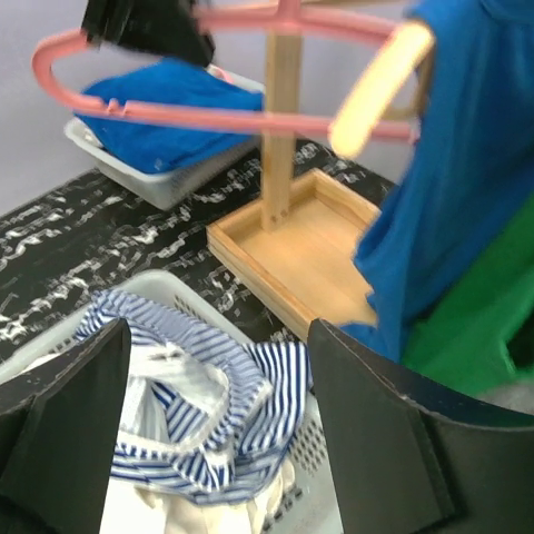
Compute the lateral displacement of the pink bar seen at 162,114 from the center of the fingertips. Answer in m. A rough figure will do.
0.05 metres left.
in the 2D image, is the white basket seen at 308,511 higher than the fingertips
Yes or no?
No.
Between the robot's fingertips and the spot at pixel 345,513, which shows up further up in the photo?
The robot's fingertips.
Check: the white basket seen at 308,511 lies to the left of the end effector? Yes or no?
No.
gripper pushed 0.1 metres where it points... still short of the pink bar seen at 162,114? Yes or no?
Yes.
